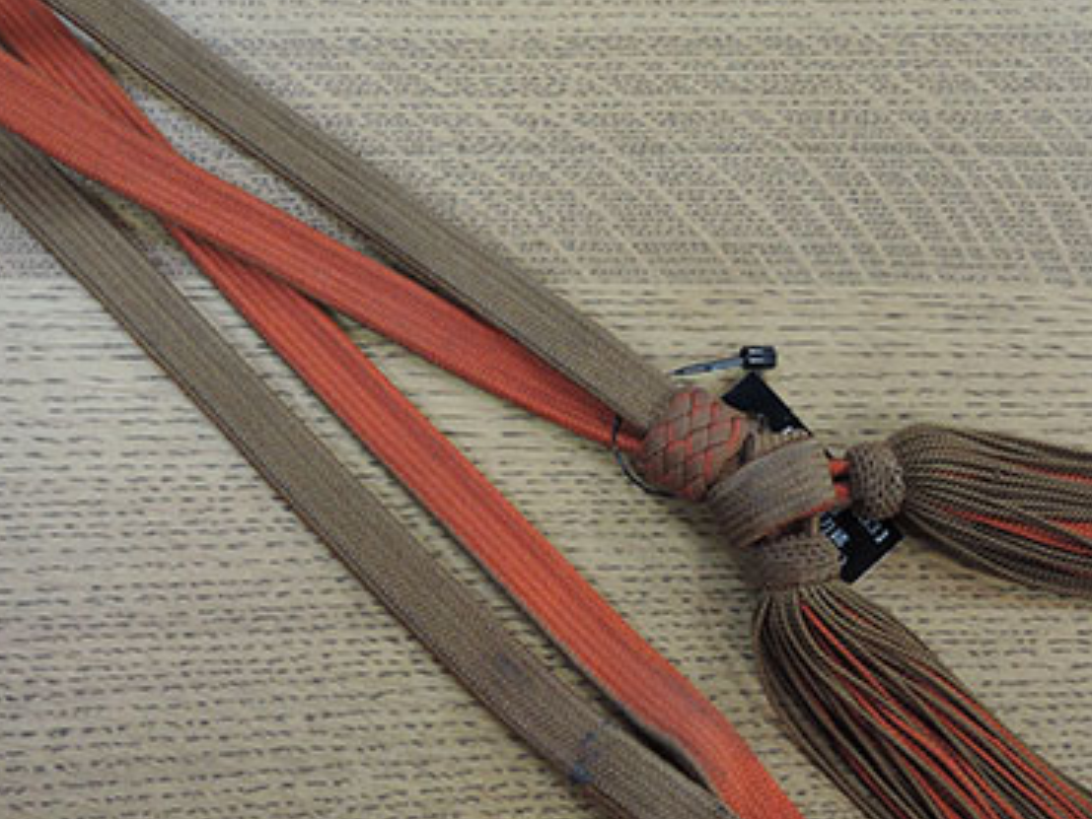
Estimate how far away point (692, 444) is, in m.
0.23
